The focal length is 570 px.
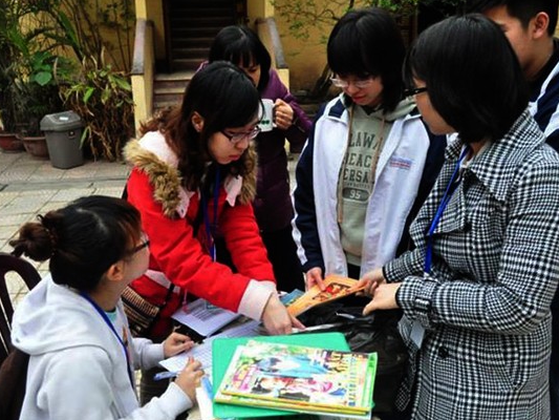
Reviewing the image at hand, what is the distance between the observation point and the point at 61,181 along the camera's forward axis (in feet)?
22.1

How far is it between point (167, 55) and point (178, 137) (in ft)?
26.0

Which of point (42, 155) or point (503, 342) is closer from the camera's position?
point (503, 342)

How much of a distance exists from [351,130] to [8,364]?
1243mm

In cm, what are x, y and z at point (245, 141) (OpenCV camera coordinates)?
(-10, -19, 163)

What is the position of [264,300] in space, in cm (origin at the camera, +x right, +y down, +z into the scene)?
(-4, 25, 159)

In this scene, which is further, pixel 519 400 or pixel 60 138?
pixel 60 138

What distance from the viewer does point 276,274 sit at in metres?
2.66

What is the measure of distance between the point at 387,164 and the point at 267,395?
102 centimetres

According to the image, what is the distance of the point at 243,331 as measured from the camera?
5.41ft

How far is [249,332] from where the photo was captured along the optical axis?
164 cm

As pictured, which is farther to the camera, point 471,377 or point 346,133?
point 346,133

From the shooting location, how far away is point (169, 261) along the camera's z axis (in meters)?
1.61

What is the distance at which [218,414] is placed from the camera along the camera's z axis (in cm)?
100

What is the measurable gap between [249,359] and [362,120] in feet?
3.39

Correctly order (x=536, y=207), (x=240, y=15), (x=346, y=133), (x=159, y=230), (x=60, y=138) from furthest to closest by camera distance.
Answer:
(x=240, y=15)
(x=60, y=138)
(x=346, y=133)
(x=159, y=230)
(x=536, y=207)

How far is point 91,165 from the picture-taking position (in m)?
7.47

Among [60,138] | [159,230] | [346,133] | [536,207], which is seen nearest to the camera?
[536,207]

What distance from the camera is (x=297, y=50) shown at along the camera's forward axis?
31.2 feet

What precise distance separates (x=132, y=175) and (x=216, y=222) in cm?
31

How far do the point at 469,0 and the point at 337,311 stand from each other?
0.95 meters

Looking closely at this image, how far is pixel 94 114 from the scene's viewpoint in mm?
7417

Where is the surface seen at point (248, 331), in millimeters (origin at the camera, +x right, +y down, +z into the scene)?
(-92, 352, 1648)
